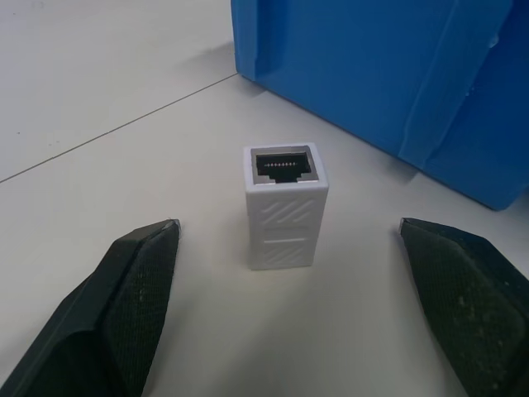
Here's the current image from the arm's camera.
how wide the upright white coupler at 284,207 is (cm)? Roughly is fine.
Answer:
That'd be about 2 cm.
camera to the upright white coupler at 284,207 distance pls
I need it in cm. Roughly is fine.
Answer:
About 8 cm.
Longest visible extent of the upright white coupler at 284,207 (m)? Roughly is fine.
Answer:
Approximately 0.04 m.
